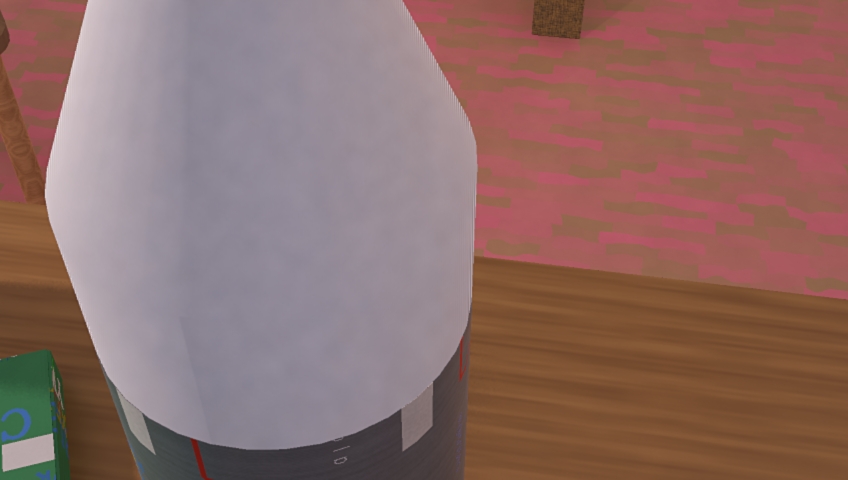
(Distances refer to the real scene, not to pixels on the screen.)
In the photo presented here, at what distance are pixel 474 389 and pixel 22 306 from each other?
6.83 inches

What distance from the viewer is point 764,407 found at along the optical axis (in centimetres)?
38.2

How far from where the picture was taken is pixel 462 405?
9.15 inches

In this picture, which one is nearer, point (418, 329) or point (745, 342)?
point (418, 329)

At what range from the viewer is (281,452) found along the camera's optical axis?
0.196m

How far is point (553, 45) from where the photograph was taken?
1889mm

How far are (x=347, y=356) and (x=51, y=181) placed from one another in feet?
0.190

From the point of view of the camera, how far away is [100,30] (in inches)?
6.33

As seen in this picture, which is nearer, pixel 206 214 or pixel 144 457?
pixel 206 214

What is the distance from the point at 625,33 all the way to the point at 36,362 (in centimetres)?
166.1

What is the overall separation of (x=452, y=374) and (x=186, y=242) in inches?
2.72

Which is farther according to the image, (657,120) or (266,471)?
(657,120)

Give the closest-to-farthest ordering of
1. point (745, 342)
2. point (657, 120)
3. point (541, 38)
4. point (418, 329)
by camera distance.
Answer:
point (418, 329), point (745, 342), point (657, 120), point (541, 38)

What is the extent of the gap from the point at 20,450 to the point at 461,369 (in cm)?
19.2

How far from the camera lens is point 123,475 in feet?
1.194

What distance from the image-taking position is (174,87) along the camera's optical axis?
0.156m

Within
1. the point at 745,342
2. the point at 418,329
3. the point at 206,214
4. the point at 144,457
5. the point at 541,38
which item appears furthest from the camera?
the point at 541,38

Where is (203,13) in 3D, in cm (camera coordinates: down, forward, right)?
(-3.1, 15.1, -3.0)

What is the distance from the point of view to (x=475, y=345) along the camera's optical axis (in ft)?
1.315

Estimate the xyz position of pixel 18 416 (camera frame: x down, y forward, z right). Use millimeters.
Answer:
(58, 359, -132)

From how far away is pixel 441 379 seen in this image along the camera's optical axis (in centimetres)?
20.8

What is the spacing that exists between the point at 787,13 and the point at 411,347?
1.922 metres

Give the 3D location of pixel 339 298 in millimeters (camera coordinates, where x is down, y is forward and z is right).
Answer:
(9, 171, -13)
